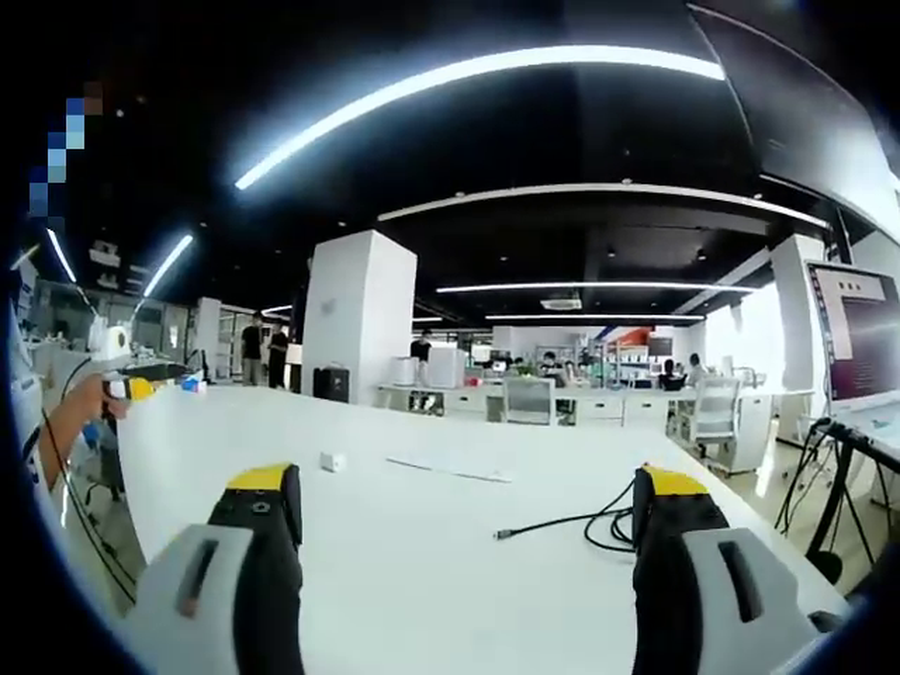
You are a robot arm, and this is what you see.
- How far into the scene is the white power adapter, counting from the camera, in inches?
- 21.1 inches.
